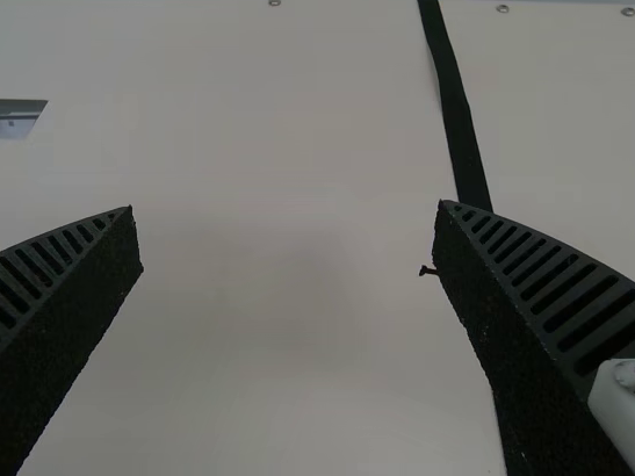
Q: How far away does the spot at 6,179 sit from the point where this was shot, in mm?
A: Roughly 354 mm.
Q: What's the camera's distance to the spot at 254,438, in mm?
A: 252 mm.
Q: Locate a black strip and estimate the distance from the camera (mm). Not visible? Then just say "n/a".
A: 459,117, 399 mm
